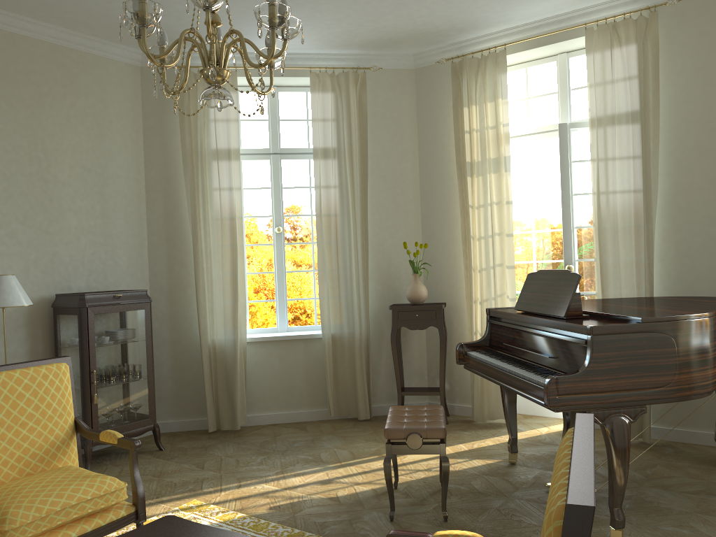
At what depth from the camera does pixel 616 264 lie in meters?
4.99

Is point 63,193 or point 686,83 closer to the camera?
point 686,83

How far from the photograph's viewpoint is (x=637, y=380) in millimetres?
3195

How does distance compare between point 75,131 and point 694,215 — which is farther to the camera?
point 75,131

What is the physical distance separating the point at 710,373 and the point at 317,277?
3923 mm

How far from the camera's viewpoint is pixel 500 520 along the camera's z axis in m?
3.60

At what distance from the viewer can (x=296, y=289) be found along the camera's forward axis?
21.1 ft

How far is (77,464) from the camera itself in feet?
10.8

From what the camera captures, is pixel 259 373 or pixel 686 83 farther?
pixel 259 373

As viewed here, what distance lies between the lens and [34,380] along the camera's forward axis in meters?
3.14

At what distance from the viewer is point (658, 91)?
4.84 meters

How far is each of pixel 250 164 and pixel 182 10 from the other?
176 centimetres

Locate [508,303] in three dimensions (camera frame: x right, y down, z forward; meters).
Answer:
(1.37, 0.31, 5.63)

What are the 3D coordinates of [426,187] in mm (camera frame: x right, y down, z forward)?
(690, -824, 6272)

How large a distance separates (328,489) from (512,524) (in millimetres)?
1272

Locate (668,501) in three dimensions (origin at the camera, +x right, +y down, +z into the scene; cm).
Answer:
(189, 142, 377)

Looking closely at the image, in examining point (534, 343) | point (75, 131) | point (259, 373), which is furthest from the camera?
point (259, 373)

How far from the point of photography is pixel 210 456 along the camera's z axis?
5.07 metres

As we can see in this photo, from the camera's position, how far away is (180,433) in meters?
5.86

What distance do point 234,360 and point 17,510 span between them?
10.5 feet

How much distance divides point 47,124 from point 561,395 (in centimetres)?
453

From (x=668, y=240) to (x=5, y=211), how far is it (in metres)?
5.27

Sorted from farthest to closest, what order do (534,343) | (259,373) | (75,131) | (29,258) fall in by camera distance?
(259,373)
(75,131)
(29,258)
(534,343)
